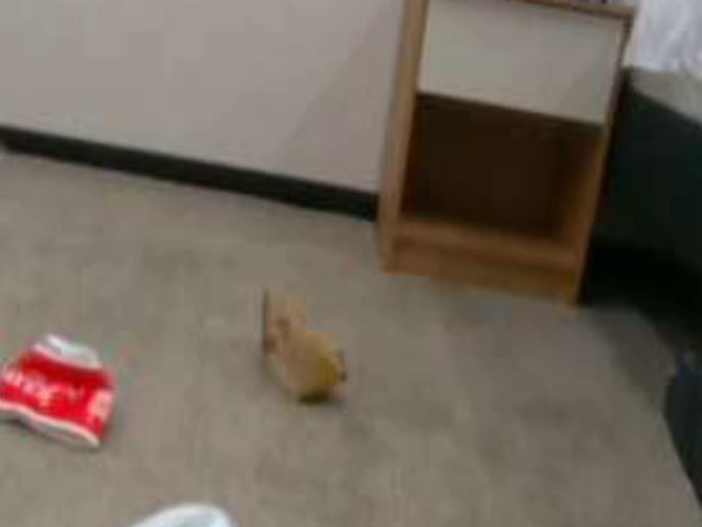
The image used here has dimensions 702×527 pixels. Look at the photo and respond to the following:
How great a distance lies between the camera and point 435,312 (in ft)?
5.11

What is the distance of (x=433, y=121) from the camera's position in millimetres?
1782

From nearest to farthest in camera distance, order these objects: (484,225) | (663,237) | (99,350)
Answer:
(99,350) → (663,237) → (484,225)

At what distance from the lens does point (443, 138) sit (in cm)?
178.6

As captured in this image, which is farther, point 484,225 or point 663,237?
point 484,225

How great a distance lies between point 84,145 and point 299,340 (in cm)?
102.7

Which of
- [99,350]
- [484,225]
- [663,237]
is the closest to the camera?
[99,350]

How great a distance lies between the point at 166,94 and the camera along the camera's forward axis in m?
1.96

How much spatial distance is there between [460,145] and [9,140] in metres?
1.06

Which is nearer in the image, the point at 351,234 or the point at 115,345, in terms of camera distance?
the point at 115,345

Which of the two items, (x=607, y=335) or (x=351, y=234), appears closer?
(x=607, y=335)

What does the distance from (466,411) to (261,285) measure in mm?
453

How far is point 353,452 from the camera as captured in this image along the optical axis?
108.6 centimetres

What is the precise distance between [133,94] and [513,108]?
86.8 centimetres

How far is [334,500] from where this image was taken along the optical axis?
0.98 metres

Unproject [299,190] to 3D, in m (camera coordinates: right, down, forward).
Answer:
(-0.127, -0.126, 1.998)

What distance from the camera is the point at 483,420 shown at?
4.043 feet

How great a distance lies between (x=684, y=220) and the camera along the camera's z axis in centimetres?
142.1

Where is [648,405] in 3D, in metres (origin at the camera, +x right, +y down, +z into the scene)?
(0.477, 0.175, 1.383)

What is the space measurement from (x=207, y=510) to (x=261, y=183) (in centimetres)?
120.0

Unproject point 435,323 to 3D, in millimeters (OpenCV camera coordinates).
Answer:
(149, 84, 1526)

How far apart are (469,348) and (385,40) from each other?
2.338 ft

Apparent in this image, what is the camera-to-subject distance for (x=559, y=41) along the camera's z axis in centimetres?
165.0
